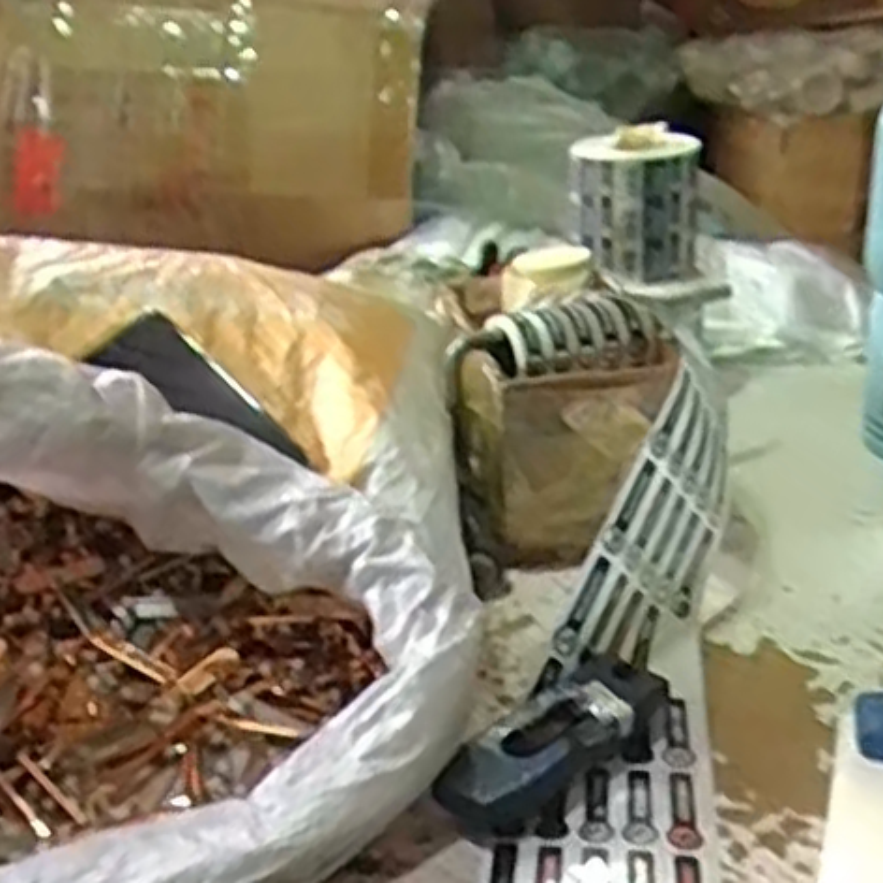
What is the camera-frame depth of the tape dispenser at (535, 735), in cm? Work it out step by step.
Edges: (454, 819), (650, 670)
Actual size across the line of sight ≈ 11.6 cm
Apparent size = √((650 - 454)² + (819 - 670)²) = 246 px
Focal length ≈ 1210 px
Depth = focal length × actual size / apparent size = 1210 × 11.6 / 246 = 57.1 cm
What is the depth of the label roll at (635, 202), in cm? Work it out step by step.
Edges: (637, 125), (638, 283)
Actual size across the line of sight ≈ 12.8 cm
Apparent size = √((638 - 637)² + (283 - 125)²) = 158 px
Depth = focal length × actual size / apparent size = 1210 × 12.8 / 158 = 98.0 cm
